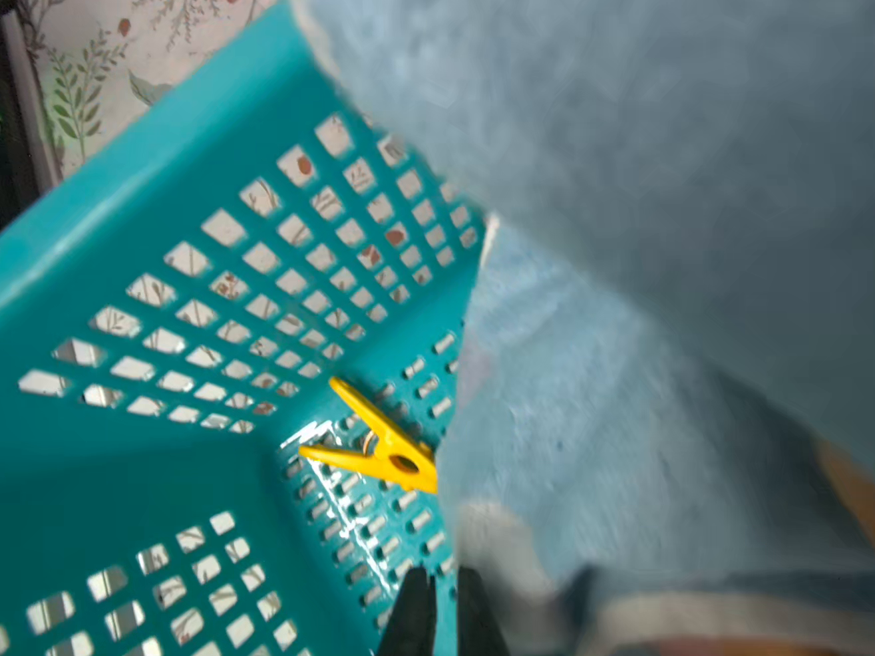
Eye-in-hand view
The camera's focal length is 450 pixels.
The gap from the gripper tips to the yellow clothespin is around 79mm.
